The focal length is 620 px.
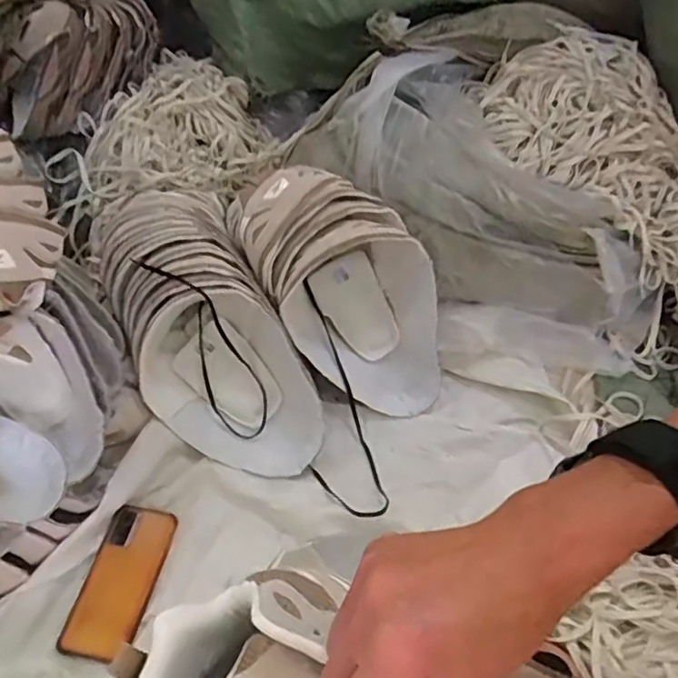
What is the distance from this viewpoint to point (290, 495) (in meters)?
0.74

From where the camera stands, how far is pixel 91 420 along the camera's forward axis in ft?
2.32

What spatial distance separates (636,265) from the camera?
821mm

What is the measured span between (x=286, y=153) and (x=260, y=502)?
0.58 meters

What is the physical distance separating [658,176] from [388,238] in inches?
16.05

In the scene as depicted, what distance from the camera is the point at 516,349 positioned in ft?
2.85

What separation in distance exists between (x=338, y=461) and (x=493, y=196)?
1.258ft

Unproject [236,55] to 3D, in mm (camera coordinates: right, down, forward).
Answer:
(-181, -501, 1105)

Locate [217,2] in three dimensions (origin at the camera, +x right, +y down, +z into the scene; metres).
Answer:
(-0.213, -0.590, 1.095)

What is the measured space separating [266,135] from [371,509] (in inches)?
27.80

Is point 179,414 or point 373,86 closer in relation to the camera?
point 179,414

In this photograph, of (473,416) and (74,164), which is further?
(74,164)

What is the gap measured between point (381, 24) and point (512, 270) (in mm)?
452

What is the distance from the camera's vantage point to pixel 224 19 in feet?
3.60

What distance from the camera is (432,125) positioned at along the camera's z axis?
2.724ft

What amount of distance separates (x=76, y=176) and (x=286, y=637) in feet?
2.94

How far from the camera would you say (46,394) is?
28.08 inches

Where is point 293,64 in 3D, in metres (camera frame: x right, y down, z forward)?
(-0.084, -0.501, 1.142)

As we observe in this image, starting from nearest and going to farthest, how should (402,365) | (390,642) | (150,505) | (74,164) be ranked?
(390,642), (150,505), (402,365), (74,164)

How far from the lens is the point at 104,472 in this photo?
0.77 metres

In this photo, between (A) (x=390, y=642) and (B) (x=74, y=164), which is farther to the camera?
(B) (x=74, y=164)

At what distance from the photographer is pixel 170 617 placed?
334 millimetres

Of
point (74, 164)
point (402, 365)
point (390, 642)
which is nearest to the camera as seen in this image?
point (390, 642)
